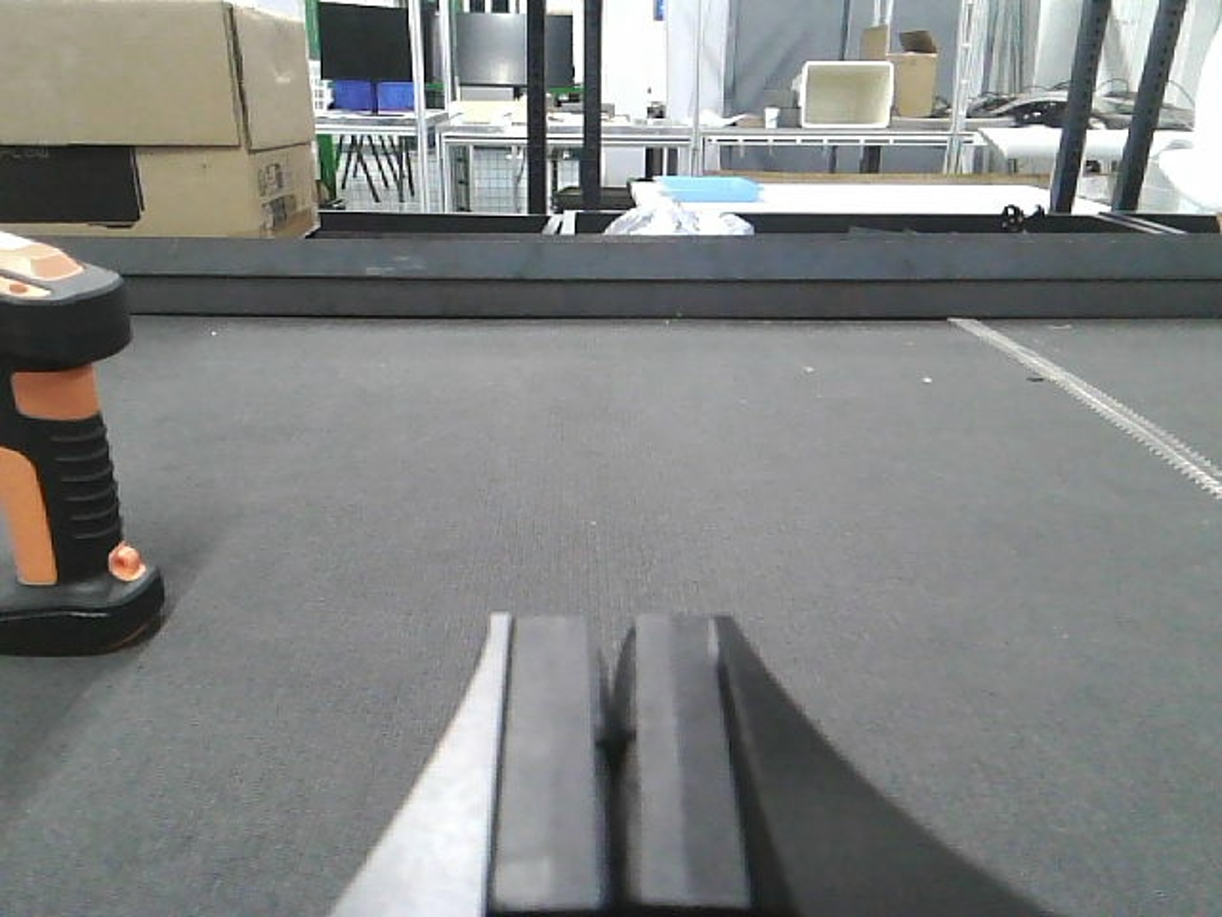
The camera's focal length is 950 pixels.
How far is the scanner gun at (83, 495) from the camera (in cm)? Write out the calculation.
Physical size ≈ 16.2 cm
Opposite edges: (83, 262), (83, 654)
Size in the image = 654 − 262 = 392 px
Distance from the camera = focal length × physical size / size in the image = 950 × 16.2 / 392 = 39.3 cm
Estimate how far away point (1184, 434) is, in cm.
64.7
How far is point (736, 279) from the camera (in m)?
0.93
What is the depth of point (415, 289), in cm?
93.2
